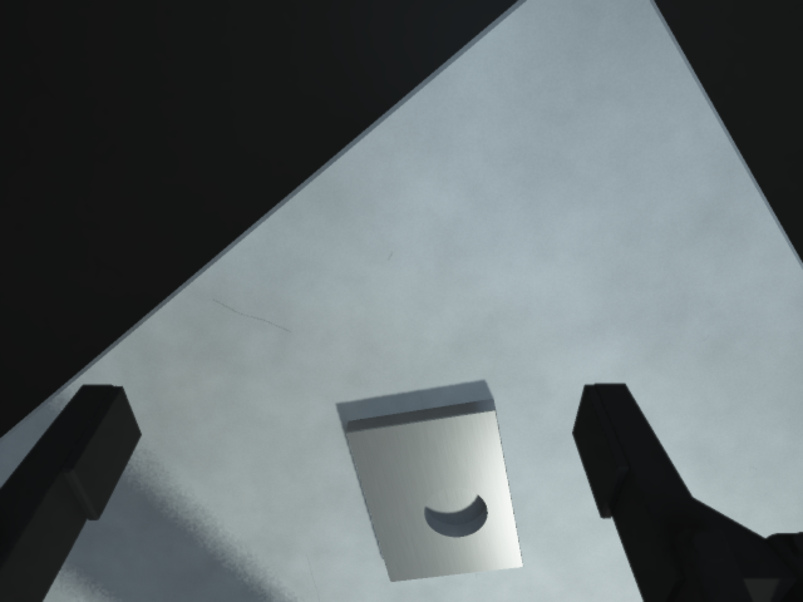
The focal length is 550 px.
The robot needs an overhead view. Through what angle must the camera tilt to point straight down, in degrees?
About 22 deg
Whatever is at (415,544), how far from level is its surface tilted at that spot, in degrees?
About 0 deg
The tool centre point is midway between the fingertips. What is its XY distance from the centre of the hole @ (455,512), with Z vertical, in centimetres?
About 15 cm
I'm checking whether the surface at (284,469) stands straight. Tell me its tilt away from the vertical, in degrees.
About 90 deg
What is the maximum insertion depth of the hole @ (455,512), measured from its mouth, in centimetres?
About 1 cm
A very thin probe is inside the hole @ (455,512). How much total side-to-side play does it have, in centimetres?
About 3 cm
